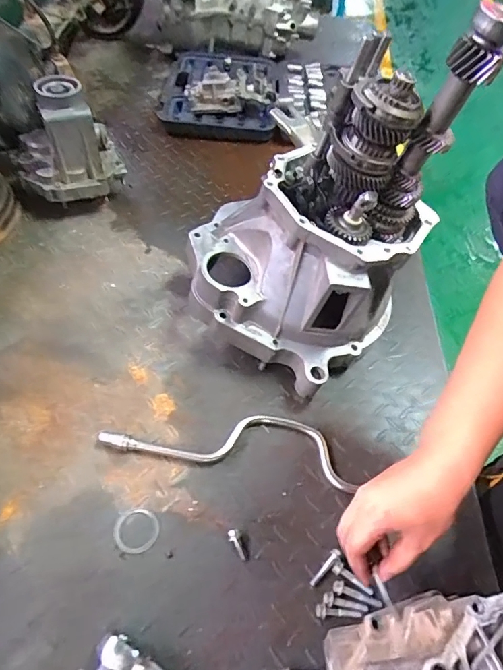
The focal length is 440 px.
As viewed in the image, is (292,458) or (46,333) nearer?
(292,458)

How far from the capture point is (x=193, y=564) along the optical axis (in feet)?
1.650

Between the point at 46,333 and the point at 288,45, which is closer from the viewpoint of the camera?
the point at 46,333

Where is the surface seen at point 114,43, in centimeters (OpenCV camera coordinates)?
(-44.1, -94.2, 142.2)

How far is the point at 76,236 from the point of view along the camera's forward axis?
81.8 cm

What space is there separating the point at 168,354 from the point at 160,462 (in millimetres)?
170

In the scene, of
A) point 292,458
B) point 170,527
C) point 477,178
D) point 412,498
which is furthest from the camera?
point 477,178

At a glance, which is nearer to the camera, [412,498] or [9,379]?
[412,498]

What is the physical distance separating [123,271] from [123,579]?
48.7 centimetres

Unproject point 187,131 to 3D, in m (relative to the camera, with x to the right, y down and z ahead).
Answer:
(-0.155, -0.492, 1.062)

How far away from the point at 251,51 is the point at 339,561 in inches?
54.63

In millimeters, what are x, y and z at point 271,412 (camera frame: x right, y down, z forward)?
(28, 109, 622)

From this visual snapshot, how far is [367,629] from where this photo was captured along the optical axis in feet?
1.473

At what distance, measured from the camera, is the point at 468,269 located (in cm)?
179.8

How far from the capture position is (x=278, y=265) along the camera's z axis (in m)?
0.580

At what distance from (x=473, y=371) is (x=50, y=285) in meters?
0.644

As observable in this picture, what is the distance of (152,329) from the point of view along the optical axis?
27.55 inches

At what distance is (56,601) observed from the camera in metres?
0.469

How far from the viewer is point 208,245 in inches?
26.54

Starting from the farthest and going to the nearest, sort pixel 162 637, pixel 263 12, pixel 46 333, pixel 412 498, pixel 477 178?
1. pixel 477 178
2. pixel 263 12
3. pixel 46 333
4. pixel 162 637
5. pixel 412 498

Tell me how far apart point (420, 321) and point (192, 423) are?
40.8cm

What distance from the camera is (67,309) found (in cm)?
71.3

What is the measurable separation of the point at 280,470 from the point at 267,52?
4.154ft
